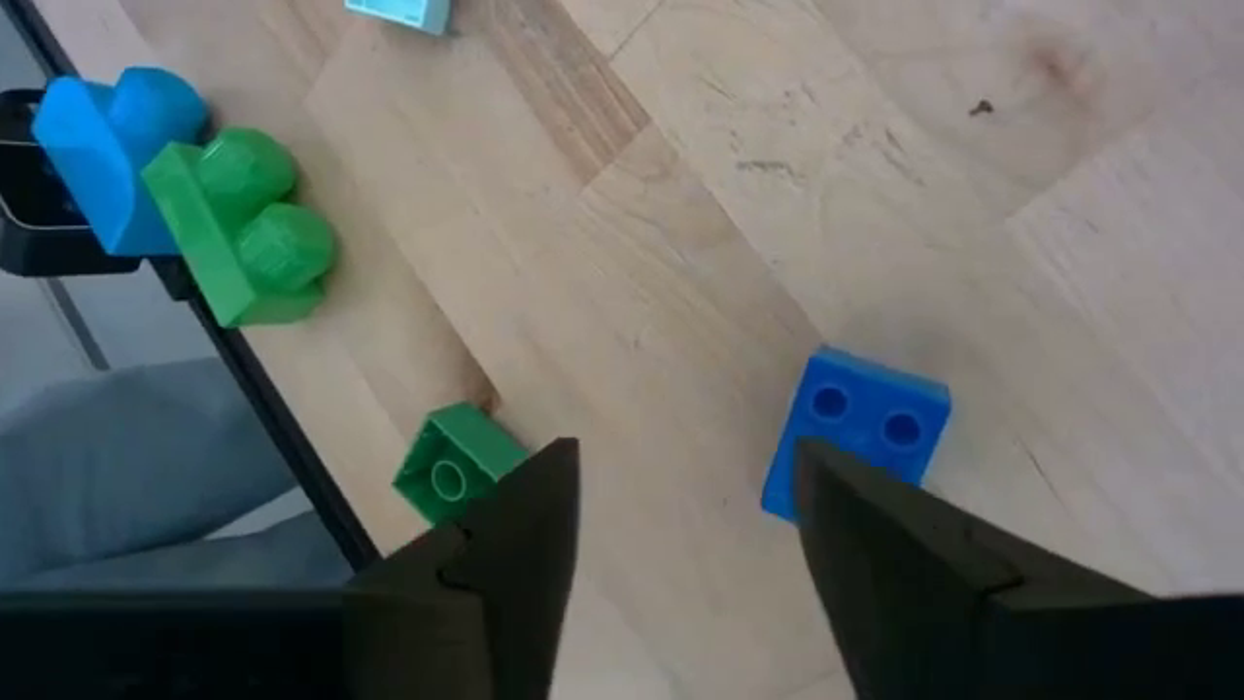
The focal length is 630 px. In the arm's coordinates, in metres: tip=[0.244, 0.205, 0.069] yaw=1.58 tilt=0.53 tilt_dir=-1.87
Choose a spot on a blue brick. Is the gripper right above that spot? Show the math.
Blue brick: at (865, 407)
Going straight down, the gripper lands at: (785, 380)
Offset right in the image ≈ 0.022 m
Offset up in the image ≈ 0.000 m
Image right, in the arm's axes = (cos(yaw), sin(yaw)) = (cos(1.58), sin(1.58)) = (-0.009, 1.000)
Image up, in the arm's axes = (-sin(yaw), cos(yaw)) = (-1.000, -0.009)
Move = offset right × image right + offset up × image up = 0.022 × (-0.009, 1.000) + 0.000 × (-1.000, -0.009) = (0.000, 0.022) m
Goal = tip + move = (0.244, 0.205) + (0.000, 0.022) = (0.244, 0.227) m
Length of the move = √(0.000² + 0.022²) = 0.022 m
Lined up (within 0.02 m)? 0.022 ≥ 0.02, so no
